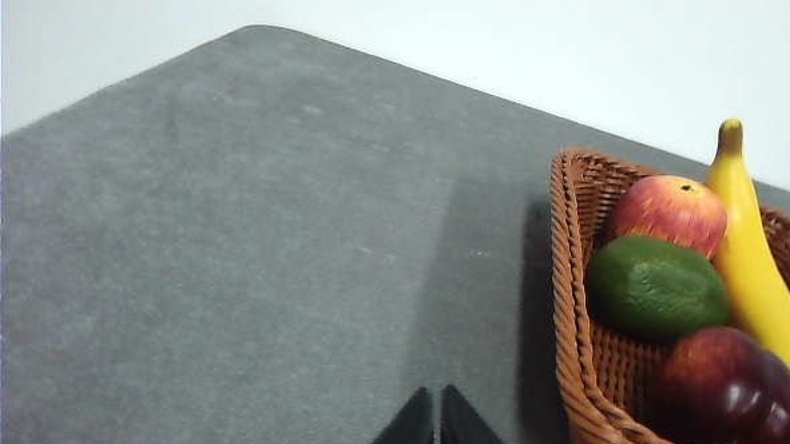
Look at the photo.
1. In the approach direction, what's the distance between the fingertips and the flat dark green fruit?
approximately 195 millimetres
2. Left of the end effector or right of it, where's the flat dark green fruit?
right
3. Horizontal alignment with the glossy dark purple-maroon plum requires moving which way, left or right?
right
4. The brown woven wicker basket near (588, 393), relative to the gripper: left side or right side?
right
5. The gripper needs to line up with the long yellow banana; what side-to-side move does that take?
195 millimetres to the right
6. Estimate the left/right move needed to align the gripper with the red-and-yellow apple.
140 millimetres to the right
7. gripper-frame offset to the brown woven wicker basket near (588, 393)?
54 millimetres to the right, then 54 millimetres down, then 87 millimetres forward
